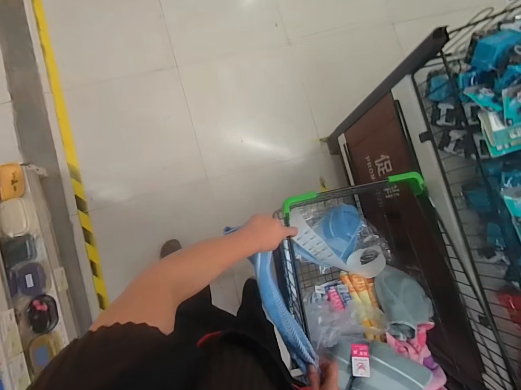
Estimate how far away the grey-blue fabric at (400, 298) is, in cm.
83.8
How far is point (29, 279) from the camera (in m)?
1.079
